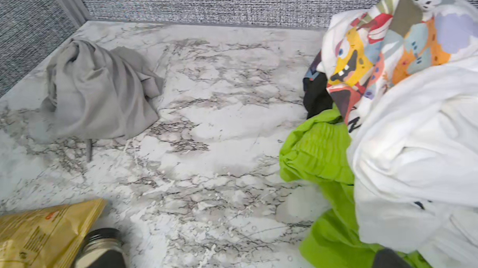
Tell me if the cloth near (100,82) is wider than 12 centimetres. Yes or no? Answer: yes
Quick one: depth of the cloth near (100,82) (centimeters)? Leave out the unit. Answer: 42.1
